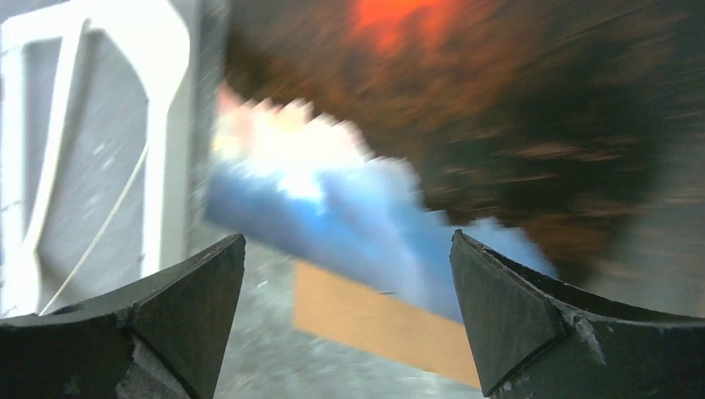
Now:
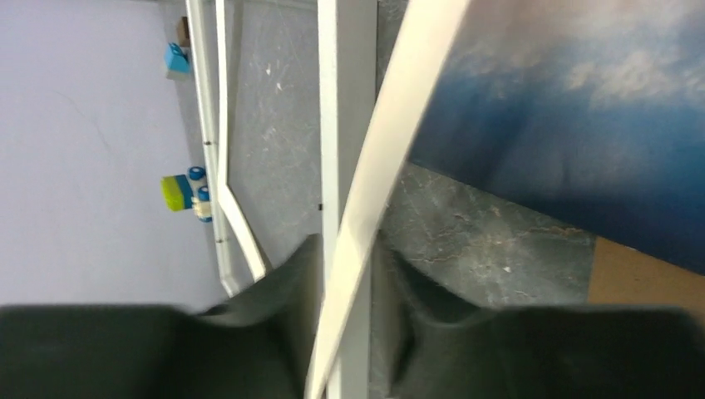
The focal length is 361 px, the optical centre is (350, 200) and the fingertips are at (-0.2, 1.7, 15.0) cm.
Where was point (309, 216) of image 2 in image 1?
[128, 270]
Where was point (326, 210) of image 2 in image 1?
[145, 259]
